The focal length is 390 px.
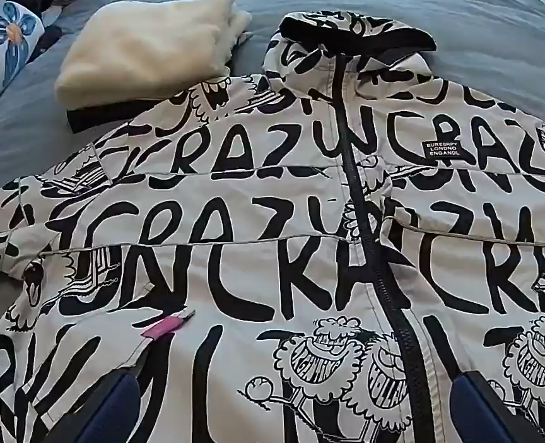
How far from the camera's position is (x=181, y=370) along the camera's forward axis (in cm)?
23.5

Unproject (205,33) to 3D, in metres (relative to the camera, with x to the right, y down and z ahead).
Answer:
(-0.101, -0.286, 0.531)

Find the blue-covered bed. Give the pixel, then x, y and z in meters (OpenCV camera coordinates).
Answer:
[358,3], at (0.182, -0.492, 0.754)

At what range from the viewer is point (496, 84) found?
1.692 feet

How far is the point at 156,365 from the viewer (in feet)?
0.786

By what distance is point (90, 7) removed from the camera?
3.577 feet

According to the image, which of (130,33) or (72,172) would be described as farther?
(130,33)

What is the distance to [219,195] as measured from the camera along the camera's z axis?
398 millimetres

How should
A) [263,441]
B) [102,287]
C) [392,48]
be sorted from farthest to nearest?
1. [392,48]
2. [102,287]
3. [263,441]

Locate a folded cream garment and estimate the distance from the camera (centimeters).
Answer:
[146,40], 54.3 centimeters

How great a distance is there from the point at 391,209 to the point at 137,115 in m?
0.400

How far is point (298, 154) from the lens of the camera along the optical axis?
436 millimetres

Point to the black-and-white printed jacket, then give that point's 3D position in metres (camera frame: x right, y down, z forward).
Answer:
[293,230], at (0.019, 0.008, 0.354)

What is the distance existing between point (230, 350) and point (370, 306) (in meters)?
0.109

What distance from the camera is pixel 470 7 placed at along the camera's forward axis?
74.3 cm

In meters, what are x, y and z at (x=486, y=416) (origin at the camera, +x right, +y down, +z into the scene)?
(0.051, 0.046, 0.074)

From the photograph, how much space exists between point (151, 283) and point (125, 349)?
0.293 ft

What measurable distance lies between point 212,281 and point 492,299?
0.763 ft

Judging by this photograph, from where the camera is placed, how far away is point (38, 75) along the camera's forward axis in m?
0.761
